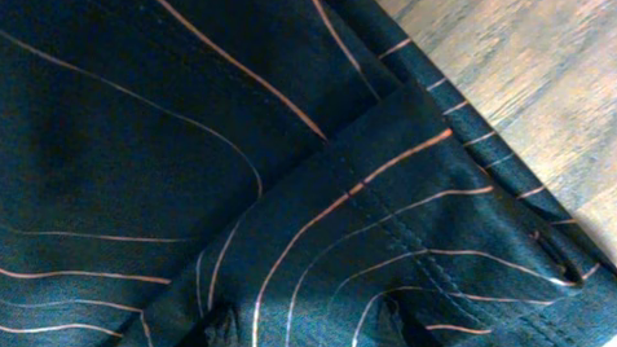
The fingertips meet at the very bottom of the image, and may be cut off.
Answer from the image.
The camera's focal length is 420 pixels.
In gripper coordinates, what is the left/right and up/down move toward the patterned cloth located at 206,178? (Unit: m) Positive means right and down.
-0.020, -0.035
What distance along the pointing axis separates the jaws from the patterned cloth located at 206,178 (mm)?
8
